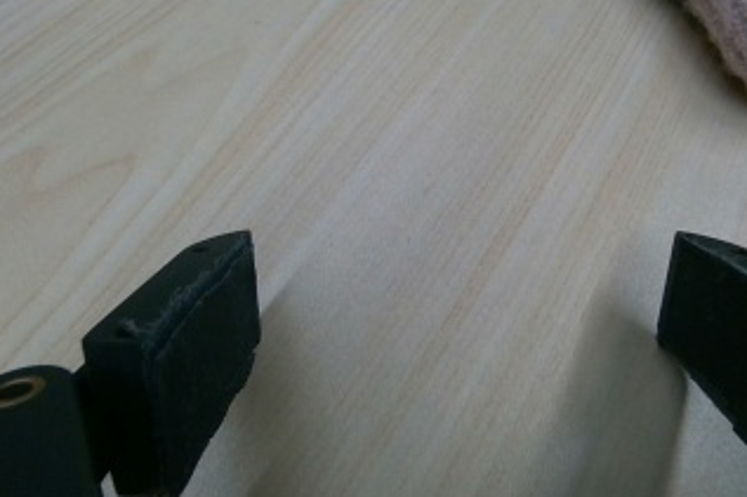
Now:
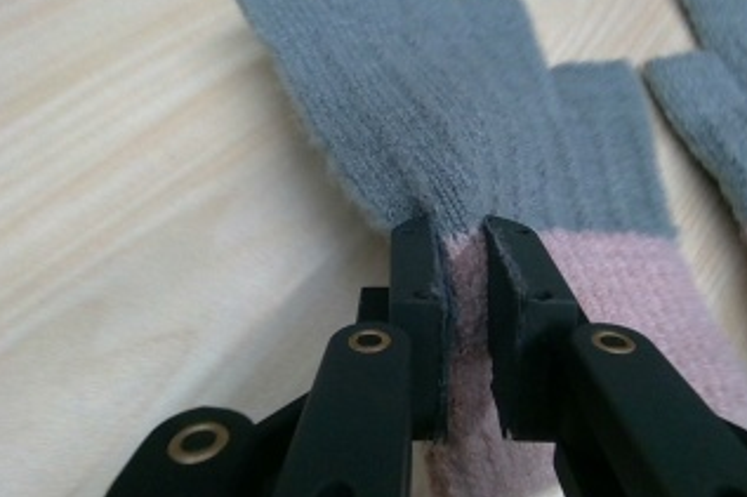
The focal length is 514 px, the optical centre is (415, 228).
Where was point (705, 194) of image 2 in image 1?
out of view
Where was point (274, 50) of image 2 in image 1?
out of view
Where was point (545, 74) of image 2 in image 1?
out of view
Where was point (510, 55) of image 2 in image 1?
out of view
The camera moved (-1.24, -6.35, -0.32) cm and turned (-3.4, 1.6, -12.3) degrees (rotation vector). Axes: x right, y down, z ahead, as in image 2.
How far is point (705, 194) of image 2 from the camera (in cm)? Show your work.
Same point in image 1: out of view, so can't triangulate
Depth by eye ~ 15.6 cm
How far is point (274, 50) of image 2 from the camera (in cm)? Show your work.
Same point in image 1: out of view, so can't triangulate
Depth by eye ~ 13.7 cm
